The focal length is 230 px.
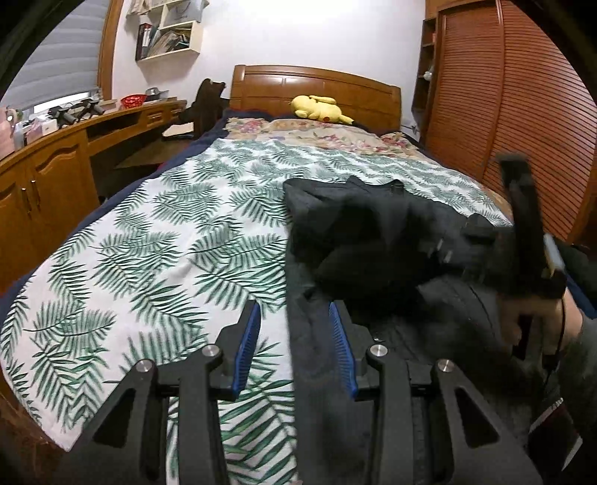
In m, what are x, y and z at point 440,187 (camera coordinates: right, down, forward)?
(0.553, -0.232, 0.731)

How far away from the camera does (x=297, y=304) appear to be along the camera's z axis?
0.237m

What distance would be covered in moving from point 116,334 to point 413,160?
1264mm

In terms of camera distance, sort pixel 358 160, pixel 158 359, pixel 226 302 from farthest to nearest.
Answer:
1. pixel 358 160
2. pixel 226 302
3. pixel 158 359

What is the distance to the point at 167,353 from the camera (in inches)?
7.04

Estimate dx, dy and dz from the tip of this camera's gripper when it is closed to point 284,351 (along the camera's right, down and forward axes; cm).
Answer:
(-1.1, 6.3, 7.1)

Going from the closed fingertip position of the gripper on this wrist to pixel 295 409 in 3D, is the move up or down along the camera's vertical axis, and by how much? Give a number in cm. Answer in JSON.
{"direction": "down", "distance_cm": 8.1}

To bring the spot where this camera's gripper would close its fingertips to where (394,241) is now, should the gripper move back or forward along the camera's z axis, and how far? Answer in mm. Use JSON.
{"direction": "forward", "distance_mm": 61}

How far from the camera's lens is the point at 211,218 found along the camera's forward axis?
412 mm

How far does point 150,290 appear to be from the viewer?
23.4cm

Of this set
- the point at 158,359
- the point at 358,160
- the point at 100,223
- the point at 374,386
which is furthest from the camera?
the point at 358,160

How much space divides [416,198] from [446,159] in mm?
1075

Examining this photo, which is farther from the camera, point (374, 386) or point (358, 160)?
point (358, 160)

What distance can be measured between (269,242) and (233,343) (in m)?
0.285

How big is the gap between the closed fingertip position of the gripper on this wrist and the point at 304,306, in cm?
10.8

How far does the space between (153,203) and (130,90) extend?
1.735 meters

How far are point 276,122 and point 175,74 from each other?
1.151m

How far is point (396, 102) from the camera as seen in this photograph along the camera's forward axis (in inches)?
62.80

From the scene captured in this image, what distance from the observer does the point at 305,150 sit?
902 millimetres

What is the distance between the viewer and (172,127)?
1284mm

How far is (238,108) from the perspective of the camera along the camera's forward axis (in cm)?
153.3

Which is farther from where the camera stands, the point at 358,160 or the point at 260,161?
the point at 358,160

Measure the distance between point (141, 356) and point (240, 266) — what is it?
18.6 cm

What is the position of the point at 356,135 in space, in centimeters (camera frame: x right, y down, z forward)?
(40.3, -75.4, 136.5)

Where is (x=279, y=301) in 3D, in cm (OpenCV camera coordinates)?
(-2.0, 6.3, 26.5)

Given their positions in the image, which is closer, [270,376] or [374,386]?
[374,386]

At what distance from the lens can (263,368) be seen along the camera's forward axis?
0.181 metres
